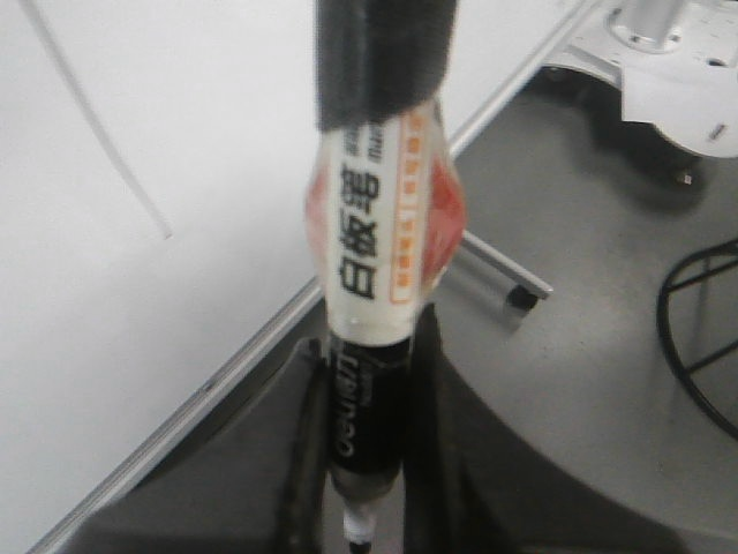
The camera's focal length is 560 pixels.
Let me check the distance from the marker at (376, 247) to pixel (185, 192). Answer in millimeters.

248 millimetres or so.

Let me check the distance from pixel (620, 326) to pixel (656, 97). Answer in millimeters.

594 millimetres or so.

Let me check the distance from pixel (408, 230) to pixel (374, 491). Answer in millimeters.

57 millimetres or so.

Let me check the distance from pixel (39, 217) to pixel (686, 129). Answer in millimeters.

1442 millimetres or so.

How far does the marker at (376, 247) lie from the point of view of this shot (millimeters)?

It's about 86 millimetres away.

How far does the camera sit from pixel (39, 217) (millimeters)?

268 millimetres or so.

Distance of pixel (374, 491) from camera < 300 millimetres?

Yes

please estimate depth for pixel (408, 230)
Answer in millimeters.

Its depth is about 86 millimetres.

